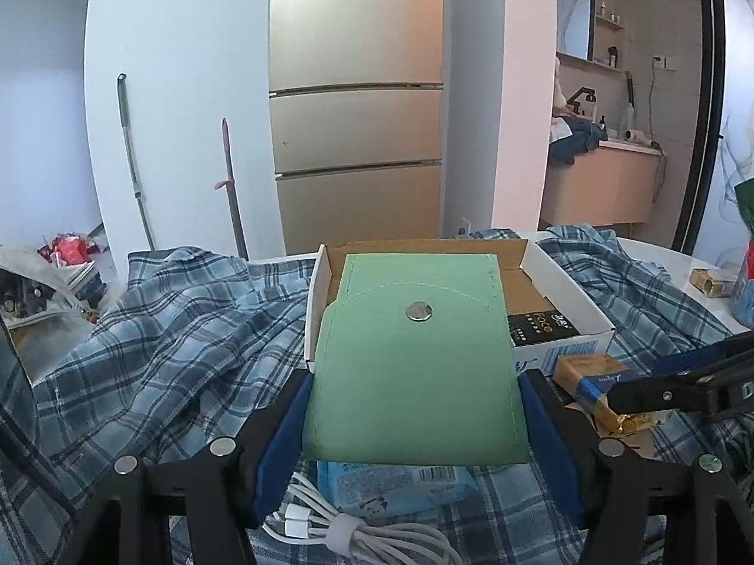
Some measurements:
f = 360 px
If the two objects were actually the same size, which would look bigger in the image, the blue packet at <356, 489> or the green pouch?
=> the green pouch
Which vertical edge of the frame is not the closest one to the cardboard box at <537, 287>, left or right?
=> left
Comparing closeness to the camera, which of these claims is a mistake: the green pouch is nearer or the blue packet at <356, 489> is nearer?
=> the blue packet is nearer
